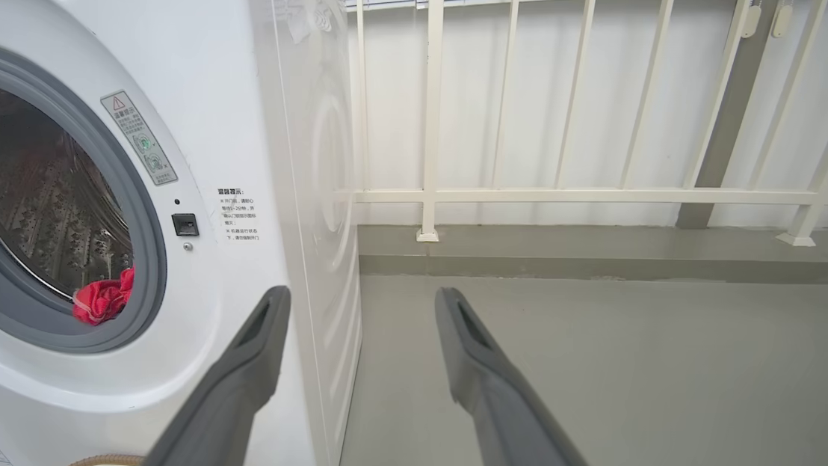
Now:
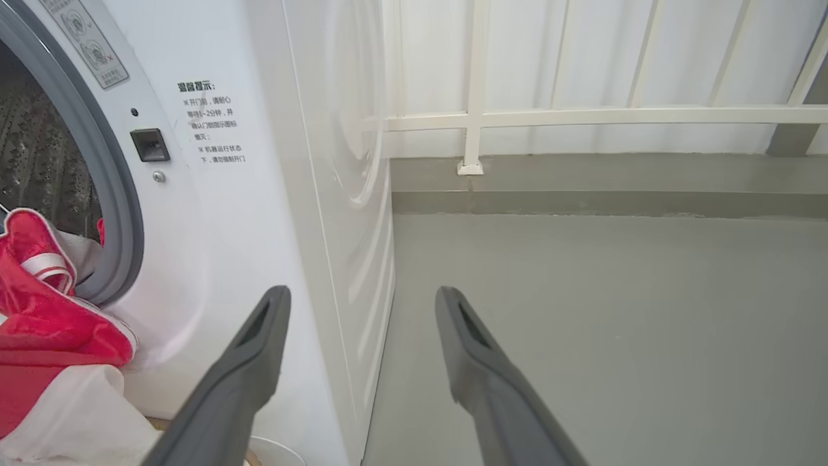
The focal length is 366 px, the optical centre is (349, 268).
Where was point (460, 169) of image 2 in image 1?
[419, 236]
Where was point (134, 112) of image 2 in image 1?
[177, 201]
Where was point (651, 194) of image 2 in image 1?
[579, 260]
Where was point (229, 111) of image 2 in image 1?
[251, 207]
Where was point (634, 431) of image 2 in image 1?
hidden
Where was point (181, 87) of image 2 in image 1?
[220, 191]
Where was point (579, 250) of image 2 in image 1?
[521, 308]
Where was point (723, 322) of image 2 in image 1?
[641, 368]
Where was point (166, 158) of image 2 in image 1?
[196, 234]
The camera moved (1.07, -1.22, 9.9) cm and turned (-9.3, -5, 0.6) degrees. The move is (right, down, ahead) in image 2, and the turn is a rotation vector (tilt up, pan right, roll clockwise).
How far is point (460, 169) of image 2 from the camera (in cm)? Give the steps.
Same point in image 1: (419, 236)
Lens distortion: small
With the camera's turn undone = (419, 236) rotated by (9.3, 5, -0.6) degrees = (455, 172)
Disparity in x = 455 - 460 = -5 px, too small to triangulate
Estimated depth ≈ 116.0 cm
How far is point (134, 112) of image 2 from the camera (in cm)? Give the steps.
Same point in image 1: (177, 201)
Lens distortion: small
With the camera's turn undone = (177, 201) rotated by (9.3, 5, -0.6) degrees = (207, 143)
Disparity in x = 207 - 134 = 73 px
Pixels from centre = 207 - 349 = -142 px
Depth = (focal length · move right - pixels from centre · move ahead) / disparity = (366 · 1.07 - (-142) · 9.9) / 73 = (391.62 - (-1405.8)) / 73 = 1797.42 / 73 = 24.6 cm
